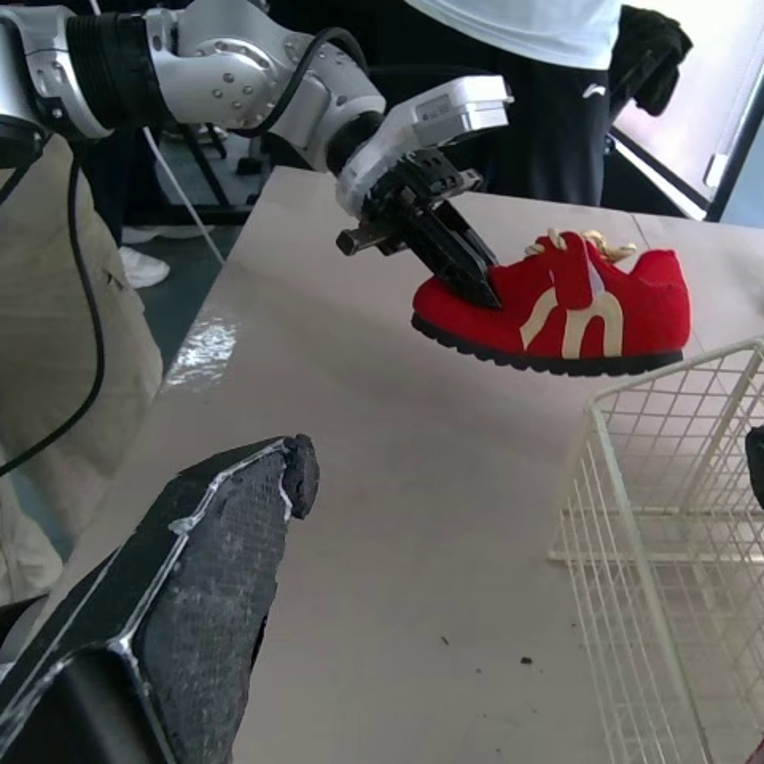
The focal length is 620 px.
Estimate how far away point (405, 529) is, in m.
0.321
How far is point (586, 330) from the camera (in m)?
0.315
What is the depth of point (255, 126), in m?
0.358
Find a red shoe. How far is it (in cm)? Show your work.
Position in the image: (576, 317)
Opposite edges: (420, 287), (688, 316)
Apparent span = sqrt((688 - 420)**2 + (316 - 287)**2) = 270 px
Actual span ~ 14.8 cm
Distance = focal length * actual span / apparent span = 620 * 14.8 / 270 = 34.0 cm
